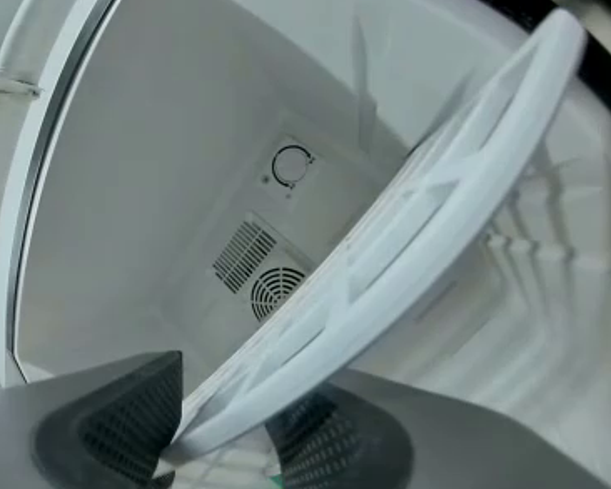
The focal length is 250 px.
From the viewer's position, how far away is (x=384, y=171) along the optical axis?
0.239 meters

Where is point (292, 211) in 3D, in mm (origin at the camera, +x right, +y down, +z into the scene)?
(-13, -35, 268)

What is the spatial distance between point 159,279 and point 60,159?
0.711 feet

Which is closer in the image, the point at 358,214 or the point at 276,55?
the point at 276,55

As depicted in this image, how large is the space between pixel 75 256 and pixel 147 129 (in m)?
0.116

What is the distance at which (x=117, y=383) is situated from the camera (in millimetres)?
59

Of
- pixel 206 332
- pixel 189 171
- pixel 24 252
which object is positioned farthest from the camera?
pixel 206 332

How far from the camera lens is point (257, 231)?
0.278 meters

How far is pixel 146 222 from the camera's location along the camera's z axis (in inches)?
7.37

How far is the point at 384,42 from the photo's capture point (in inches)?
2.93

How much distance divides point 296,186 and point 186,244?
0.492 ft

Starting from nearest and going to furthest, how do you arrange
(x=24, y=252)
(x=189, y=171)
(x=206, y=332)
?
(x=24, y=252) < (x=189, y=171) < (x=206, y=332)

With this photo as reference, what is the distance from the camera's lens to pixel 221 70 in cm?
14.1

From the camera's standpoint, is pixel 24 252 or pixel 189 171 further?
pixel 189 171

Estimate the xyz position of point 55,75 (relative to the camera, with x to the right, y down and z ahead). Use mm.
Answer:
(-728, -541, 420)

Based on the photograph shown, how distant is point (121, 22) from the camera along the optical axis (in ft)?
0.236

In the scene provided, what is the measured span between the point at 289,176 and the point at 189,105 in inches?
5.35

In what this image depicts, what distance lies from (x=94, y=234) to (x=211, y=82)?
0.472 feet

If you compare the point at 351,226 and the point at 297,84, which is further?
the point at 351,226

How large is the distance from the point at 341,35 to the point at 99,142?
138 millimetres

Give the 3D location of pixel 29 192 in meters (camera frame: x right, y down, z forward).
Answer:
(-0.162, -0.031, 0.089)

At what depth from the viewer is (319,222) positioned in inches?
10.40

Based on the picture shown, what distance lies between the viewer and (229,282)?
0.293 metres
